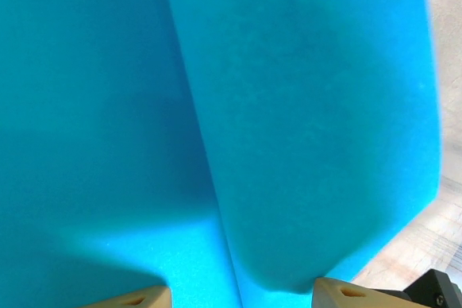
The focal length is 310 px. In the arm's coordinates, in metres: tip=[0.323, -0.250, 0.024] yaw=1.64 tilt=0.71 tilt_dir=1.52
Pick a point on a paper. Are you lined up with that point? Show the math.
Paper: pixel (301, 134)
Going straight down, the gripper lands at: (215, 272)
Gap right in the image: about 0.022 m
Gap up in the image: about 0.046 m
Image right, in the arm's axes = (cos(yaw), sin(yaw)) = (cos(1.64), sin(1.64)) = (-0.069, 0.998)
Image up, in the arm's axes = (-sin(yaw), cos(yaw)) = (-0.998, -0.069)
Move = gap right * image right + gap up * image up = 0.022 * (-0.069, 0.998) + 0.046 * (-0.998, -0.069) = (-0.047, 0.019) m
Goal = tip + move = (0.323, -0.250) + (-0.047, 0.019) = (0.276, -0.231) m
Distance to move = sqrt((-0.047)^2 + 0.019^2) = 0.051 m
Lined up (within 0.02 m)? 0.051 >= 0.02, so no
